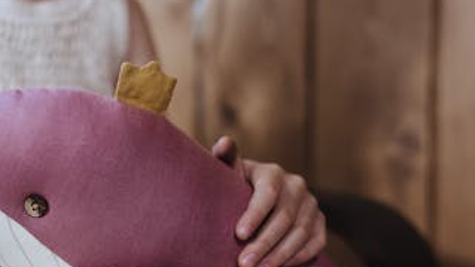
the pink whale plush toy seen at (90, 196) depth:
104.9 cm
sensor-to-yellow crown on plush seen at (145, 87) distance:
107.0 cm
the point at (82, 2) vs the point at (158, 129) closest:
the point at (158, 129)
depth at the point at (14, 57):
138.9 cm
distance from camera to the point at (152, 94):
107.5 cm
